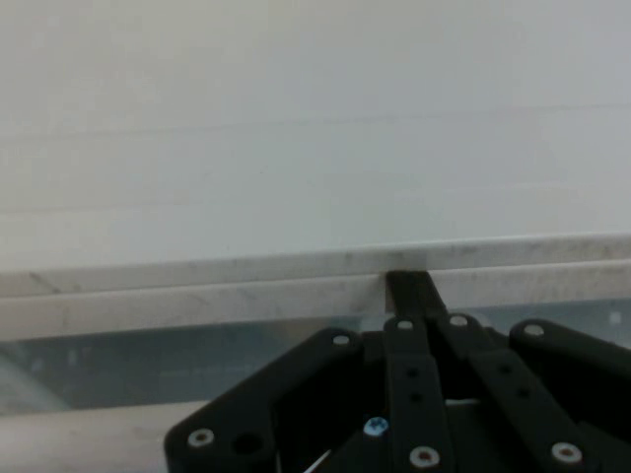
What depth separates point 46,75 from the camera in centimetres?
23.6

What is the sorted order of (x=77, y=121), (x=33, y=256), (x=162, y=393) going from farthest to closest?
(x=162, y=393) → (x=77, y=121) → (x=33, y=256)

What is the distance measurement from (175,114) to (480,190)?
0.375ft

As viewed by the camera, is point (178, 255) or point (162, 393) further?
point (162, 393)

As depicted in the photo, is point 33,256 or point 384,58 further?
point 384,58

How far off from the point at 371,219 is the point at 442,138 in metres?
0.045

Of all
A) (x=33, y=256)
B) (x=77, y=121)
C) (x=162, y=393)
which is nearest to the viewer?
(x=33, y=256)

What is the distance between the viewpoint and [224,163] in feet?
0.693

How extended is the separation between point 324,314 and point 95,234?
8.5cm

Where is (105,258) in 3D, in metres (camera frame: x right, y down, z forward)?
(-0.066, 0.007, 0.190)

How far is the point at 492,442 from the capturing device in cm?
10.8

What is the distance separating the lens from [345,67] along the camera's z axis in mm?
238

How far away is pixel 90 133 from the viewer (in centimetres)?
21.9

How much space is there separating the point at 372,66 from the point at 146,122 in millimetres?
90

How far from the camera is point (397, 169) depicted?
0.688 ft

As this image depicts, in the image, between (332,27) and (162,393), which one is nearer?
(332,27)

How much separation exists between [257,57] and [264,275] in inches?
3.75

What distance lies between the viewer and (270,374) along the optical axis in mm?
128

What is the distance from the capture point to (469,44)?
0.245 meters

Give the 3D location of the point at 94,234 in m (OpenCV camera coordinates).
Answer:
(-0.072, -0.001, 0.194)

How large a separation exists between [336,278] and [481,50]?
0.114 meters

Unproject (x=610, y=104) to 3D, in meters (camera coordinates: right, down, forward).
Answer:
(0.111, -0.049, 0.227)

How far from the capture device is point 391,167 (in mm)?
210
